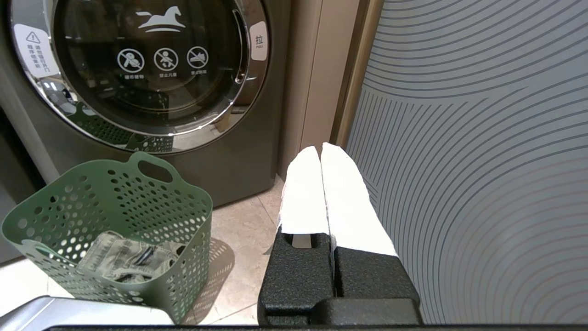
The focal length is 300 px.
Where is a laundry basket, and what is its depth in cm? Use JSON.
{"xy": [114, 202], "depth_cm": 85.5}
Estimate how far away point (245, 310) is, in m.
0.833
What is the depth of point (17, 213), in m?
0.644
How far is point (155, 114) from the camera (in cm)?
77.3
